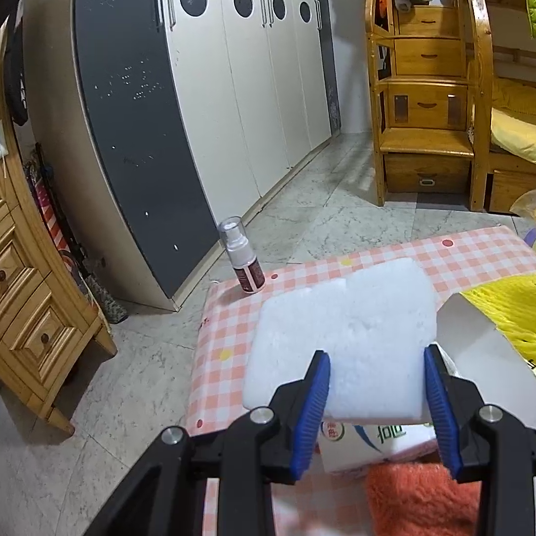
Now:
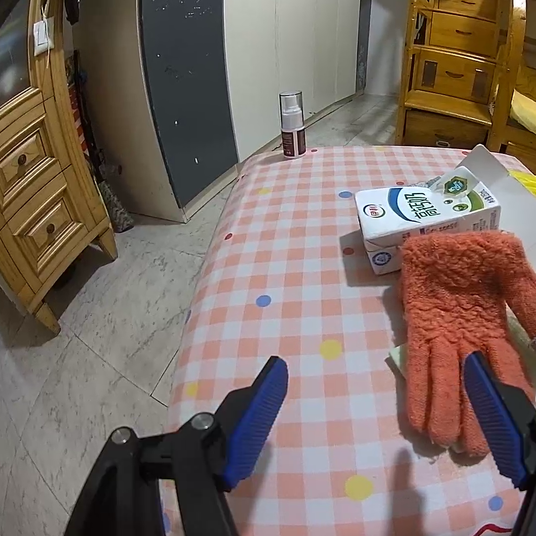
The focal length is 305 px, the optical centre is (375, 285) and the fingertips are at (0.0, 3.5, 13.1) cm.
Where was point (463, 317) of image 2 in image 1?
out of view
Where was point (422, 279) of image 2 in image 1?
[389, 515]
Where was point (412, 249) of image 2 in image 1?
[374, 490]
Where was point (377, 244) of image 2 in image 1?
[343, 468]
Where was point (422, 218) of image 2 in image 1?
[385, 443]
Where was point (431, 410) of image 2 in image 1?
out of view
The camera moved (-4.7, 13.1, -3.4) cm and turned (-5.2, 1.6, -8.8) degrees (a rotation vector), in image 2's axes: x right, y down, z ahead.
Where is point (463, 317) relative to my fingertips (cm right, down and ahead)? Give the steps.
Match in image 1: out of view, so can't triangulate
Depth ~ 18.1 cm
Right of the camera ~ 5.4 cm
Down from the camera ~ 1.9 cm
Offset = (right, down, depth) - fingertips = (5.4, 1.9, 18.1) - (0.0, 3.5, 13.1) = (5.4, -1.6, 5.0) cm
Between the fingers? no
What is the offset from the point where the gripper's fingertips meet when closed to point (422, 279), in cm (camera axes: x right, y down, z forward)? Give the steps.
Match in image 1: (389, 515)
Lens distortion: too large to triangulate
Depth ~ 19.4 cm
Right of the camera = (x - centre x) * depth / focal length = (422 - 375) * 19.4 / 305 = 3.0 cm
Down from the camera = (y - centre y) * depth / focal length = (279 - 285) * 19.4 / 305 = -0.4 cm
Offset = (right, down, depth) - fingertips = (3.0, -0.4, 19.4) - (0.0, 3.5, 13.1) = (3.0, -3.9, 6.3) cm
Between the fingers? no
